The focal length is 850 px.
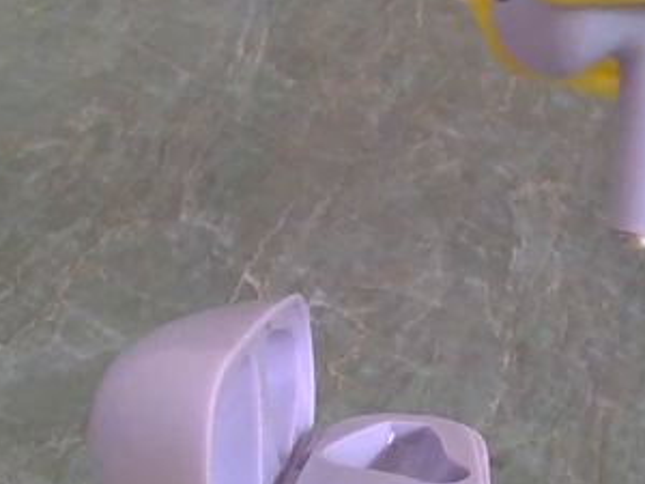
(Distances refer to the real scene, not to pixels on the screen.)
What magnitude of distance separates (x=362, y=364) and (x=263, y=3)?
1.002 ft

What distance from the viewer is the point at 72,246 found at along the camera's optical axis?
0.364 meters

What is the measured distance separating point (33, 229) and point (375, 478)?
311mm

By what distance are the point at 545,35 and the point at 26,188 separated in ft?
1.122

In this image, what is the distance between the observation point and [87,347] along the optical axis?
0.327m

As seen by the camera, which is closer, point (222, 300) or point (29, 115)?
point (222, 300)

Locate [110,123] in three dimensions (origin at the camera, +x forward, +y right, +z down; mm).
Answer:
(432, -106, -59)

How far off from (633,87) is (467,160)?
1.382 ft

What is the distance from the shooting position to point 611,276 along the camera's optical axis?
1.466 feet

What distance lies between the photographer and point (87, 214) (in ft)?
1.248

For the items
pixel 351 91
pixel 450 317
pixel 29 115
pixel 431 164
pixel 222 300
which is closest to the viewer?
pixel 222 300

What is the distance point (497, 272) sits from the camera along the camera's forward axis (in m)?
0.425

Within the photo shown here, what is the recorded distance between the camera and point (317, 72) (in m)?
0.523

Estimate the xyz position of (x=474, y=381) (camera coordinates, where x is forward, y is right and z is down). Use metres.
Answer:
(0.366, 0.067, 0.061)

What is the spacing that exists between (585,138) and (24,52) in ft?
1.136

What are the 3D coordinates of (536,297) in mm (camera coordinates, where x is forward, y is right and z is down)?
(418, 107, 28)

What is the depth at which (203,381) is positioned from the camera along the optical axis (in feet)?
0.225

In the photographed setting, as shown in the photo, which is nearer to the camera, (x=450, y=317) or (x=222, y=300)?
(x=222, y=300)

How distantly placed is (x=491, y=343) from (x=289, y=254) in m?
0.102

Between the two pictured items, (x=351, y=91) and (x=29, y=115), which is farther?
(x=351, y=91)

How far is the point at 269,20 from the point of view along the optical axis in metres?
0.554

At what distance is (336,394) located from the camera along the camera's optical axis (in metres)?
0.341

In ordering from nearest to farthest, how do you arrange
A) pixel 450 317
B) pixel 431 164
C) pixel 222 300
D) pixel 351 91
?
1. pixel 222 300
2. pixel 450 317
3. pixel 431 164
4. pixel 351 91
